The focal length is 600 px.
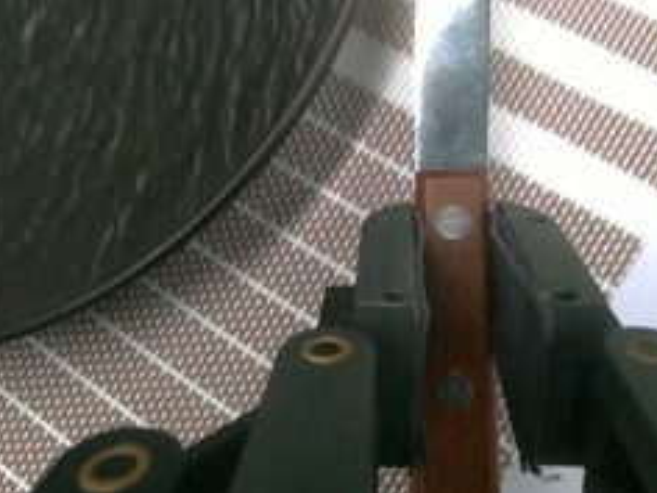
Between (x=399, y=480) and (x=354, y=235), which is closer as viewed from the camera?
(x=399, y=480)

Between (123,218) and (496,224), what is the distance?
0.238ft

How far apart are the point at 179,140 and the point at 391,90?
0.046m

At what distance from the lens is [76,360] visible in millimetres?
141

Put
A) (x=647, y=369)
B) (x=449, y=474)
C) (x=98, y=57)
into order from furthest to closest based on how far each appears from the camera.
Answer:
1. (x=98, y=57)
2. (x=449, y=474)
3. (x=647, y=369)

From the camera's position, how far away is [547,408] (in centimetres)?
7.3

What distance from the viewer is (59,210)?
0.129 meters

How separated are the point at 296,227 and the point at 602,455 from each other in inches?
3.18

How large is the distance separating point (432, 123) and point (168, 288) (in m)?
0.072

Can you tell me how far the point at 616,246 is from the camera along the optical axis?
0.118m

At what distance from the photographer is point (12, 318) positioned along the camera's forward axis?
0.122 m

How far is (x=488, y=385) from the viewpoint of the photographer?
8.8 centimetres

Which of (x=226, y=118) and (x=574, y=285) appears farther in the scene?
(x=226, y=118)

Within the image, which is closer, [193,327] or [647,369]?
[647,369]

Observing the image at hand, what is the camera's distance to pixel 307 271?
0.131m

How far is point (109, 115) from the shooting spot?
13.3 cm

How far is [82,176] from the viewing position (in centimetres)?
13.0

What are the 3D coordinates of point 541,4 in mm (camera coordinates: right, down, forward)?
(47, -53, 126)

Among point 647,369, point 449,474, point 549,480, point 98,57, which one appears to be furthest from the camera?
point 98,57

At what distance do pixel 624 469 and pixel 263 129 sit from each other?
3.22 inches

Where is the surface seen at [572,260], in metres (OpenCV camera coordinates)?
(0.033, 0.002, 0.080)

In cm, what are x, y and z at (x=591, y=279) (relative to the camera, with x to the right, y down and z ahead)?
(3.4, 0.4, 7.5)
